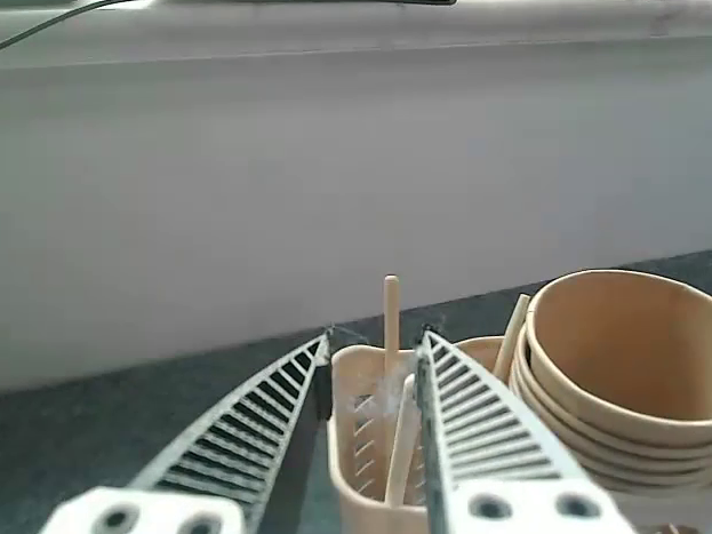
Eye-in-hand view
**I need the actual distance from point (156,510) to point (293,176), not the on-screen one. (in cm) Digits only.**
33.7

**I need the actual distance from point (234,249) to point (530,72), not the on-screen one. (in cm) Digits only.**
27.0

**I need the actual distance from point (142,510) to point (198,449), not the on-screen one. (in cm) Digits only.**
1.7

